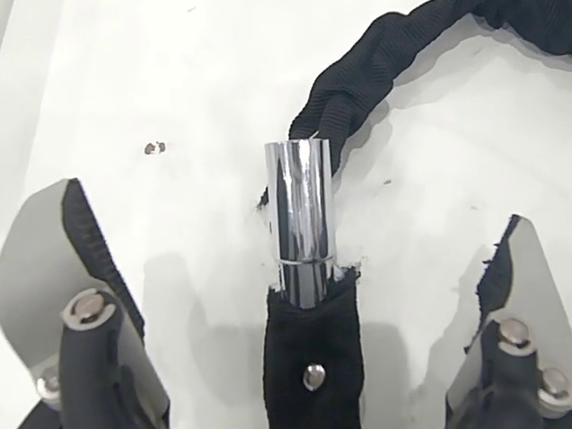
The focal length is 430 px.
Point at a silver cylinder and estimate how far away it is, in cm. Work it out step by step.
Position in the image: (302, 220)
Endpoints: (296, 139), (307, 307)
Apparent size = √((307 − 296)² + (307 − 139)²) = 168 px
Physical size ≈ 4.5 cm
Depth = focal length × physical size / apparent size = 430 × 4.5 / 168 = 11.5 cm
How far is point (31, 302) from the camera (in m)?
0.088
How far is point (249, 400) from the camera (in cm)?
13.3
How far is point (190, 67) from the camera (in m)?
0.189
